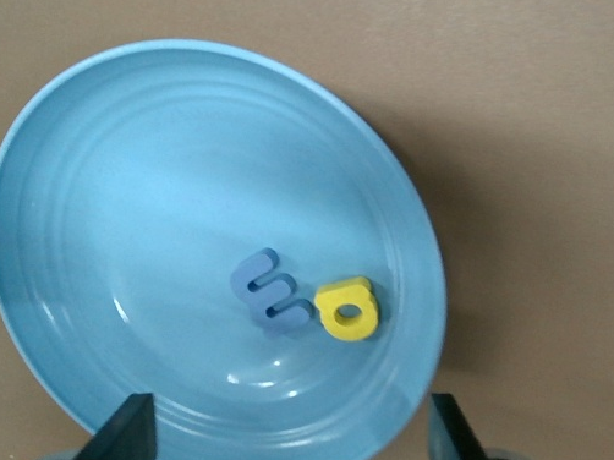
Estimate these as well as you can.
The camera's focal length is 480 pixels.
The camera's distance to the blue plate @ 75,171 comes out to 210 mm.
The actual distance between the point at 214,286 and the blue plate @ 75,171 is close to 79 mm.
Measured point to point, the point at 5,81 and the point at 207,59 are 107 mm apart.
